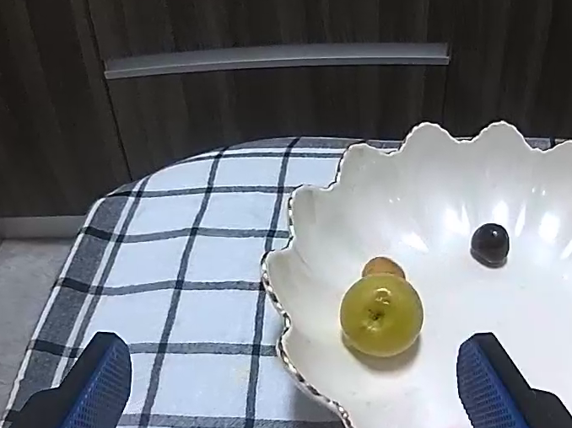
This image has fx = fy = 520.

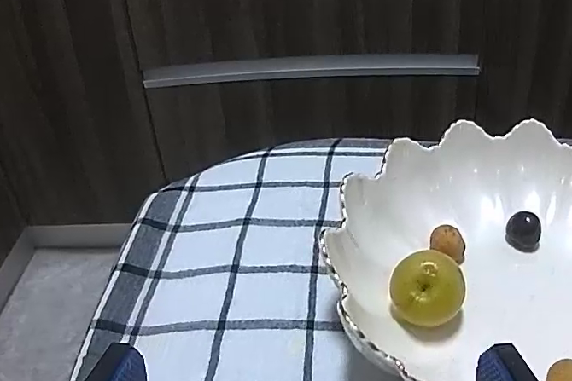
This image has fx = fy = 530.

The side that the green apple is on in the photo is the right.
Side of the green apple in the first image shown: right.
